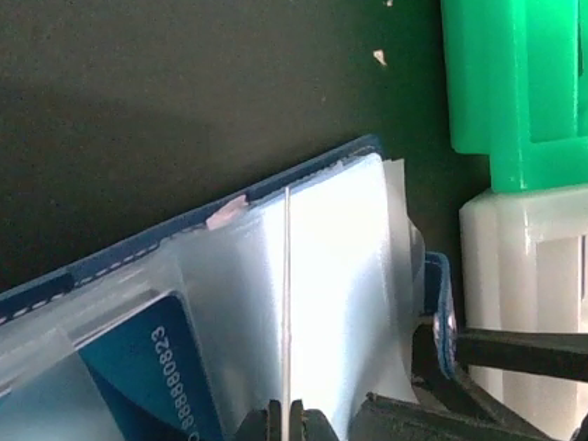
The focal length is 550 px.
point (487, 135) vs point (70, 386), which is further away
Answer: Point (487, 135).
point (323, 420) vs point (406, 257), which is further away
Answer: Point (406, 257).
point (112, 86) vs point (550, 54), which is further away
Answer: Point (550, 54).
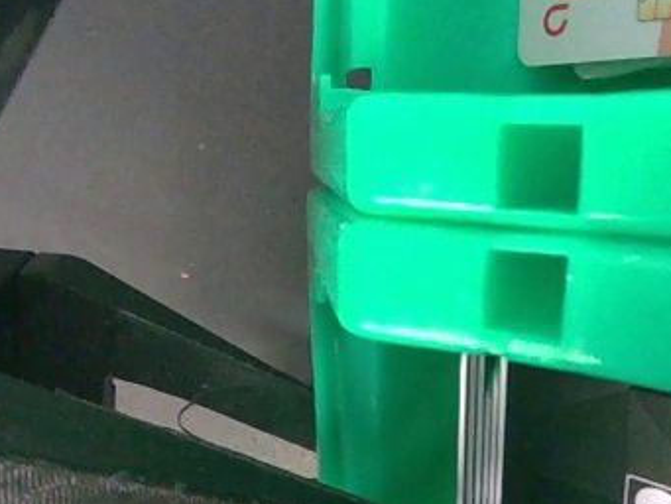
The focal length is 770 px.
point (298, 158) vs point (359, 357), which is further away
Answer: Point (298, 158).
point (69, 282) vs point (211, 321), which is further away
Answer: Point (211, 321).
point (390, 495) vs point (189, 501), which is further away
Answer: Point (390, 495).
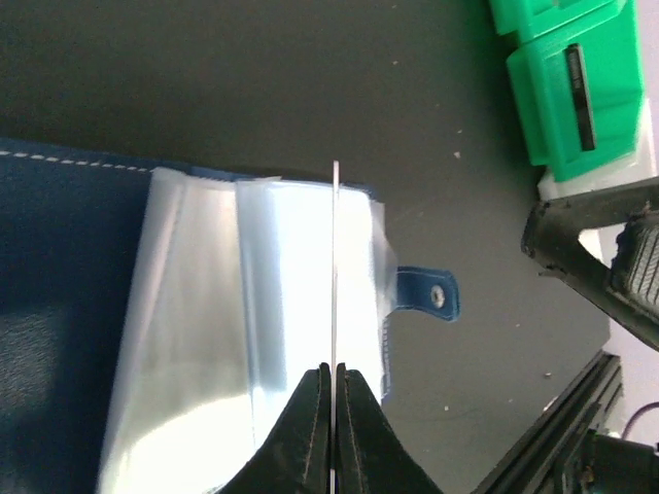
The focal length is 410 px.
point (512, 99) vs point (574, 22), which is further away
Answer: Point (512, 99).
point (116, 236) vs point (428, 376), which is further away
Answer: Point (428, 376).
point (313, 393) vs point (214, 195), which is further away
Answer: Point (214, 195).
